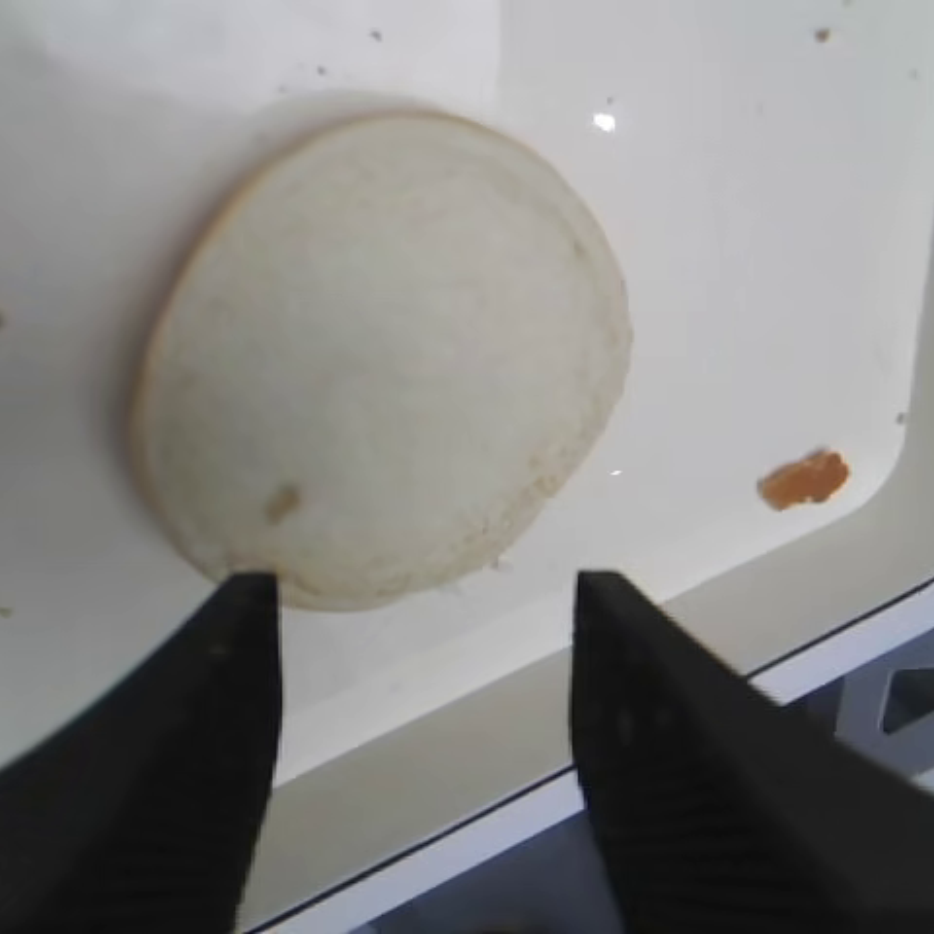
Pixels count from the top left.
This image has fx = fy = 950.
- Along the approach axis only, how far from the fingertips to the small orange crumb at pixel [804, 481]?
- approx. 11.8 cm
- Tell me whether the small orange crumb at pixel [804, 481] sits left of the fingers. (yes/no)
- no
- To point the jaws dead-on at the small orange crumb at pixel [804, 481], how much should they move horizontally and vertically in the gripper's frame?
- 9.8 cm to the right, 3.3 cm down
